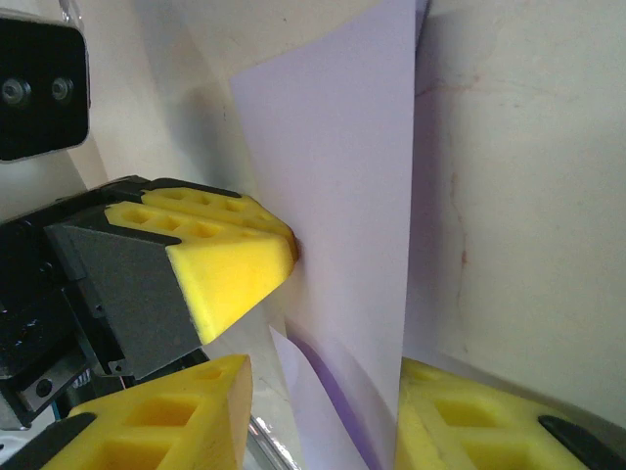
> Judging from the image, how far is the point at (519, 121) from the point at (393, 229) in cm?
About 3.7 cm.
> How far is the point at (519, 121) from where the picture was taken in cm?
About 6.2 cm.
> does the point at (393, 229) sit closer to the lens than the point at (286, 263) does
Yes.
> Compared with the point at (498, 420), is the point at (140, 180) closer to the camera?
No.
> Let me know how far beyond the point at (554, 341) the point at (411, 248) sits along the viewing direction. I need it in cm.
About 2.3 cm.
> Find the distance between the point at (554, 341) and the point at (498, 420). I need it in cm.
About 1.8 cm.
